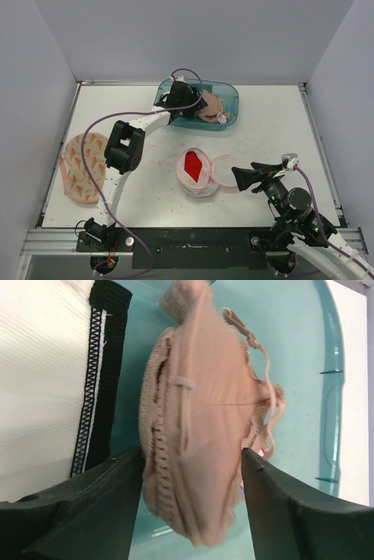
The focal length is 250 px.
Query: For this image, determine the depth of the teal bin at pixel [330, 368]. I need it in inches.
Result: 8.7 inches
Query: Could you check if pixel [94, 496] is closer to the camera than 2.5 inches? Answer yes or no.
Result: no
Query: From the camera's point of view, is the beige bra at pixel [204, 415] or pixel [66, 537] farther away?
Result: the beige bra at pixel [204, 415]
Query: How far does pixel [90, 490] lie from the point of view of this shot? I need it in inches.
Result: 3.3 inches
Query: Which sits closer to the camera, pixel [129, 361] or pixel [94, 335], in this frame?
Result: pixel [94, 335]
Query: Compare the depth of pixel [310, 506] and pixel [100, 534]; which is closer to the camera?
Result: pixel [310, 506]
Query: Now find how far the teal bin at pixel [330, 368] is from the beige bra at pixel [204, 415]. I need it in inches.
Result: 6.3 inches
